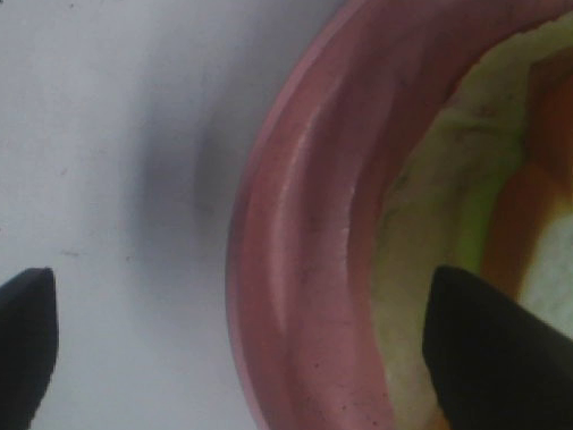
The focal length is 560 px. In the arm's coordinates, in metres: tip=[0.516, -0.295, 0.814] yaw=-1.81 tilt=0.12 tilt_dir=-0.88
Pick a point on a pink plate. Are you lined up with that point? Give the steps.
Pink plate: pixel (312, 230)
Where the gripper would land: (226, 208)
Error right in the picture: about 0.027 m
Error up in the picture: about -0.005 m
Picture right, in the arm's axes = (cos(yaw), sin(yaw)) = (cos(-1.81), sin(-1.81)) = (-0.237, -0.972)
Picture up, in the arm's axes = (-sin(yaw), cos(yaw)) = (0.972, -0.237)
Move = error right * picture right + error up * picture up = 0.027 * (-0.237, -0.972) + (-0.005) * (0.972, -0.237) = (-0.011, -0.025) m
Target = tip + move = (0.516, -0.295) + (-0.011, -0.025) = (0.505, -0.320) m
Length of the move = sqrt((-0.011)^2 + (-0.025)^2) = 0.027 m
Lined up (within 0.02 m)? 0.027 >= 0.02, so no
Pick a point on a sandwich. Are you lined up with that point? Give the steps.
Sandwich: pixel (562, 150)
Where the gripper would land: (226, 208)
Error right in the picture: about 0.078 m
Error up in the picture: about 0.029 m
Picture right, in the arm's axes = (cos(yaw), sin(yaw)) = (cos(-1.81), sin(-1.81)) = (-0.237, -0.972)
Picture up, in the arm's axes = (-sin(yaw), cos(yaw)) = (0.972, -0.237)
Move = error right * picture right + error up * picture up = 0.078 * (-0.237, -0.972) + 0.029 * (0.972, -0.237) = (0.010, -0.083) m
Target = tip + move = (0.516, -0.295) + (0.010, -0.083) = (0.526, -0.378) m
Length of the move = sqrt(0.010^2 + (-0.083)^2) = 0.084 m
Lined up (within 0.02 m)? 0.084 >= 0.02, so no
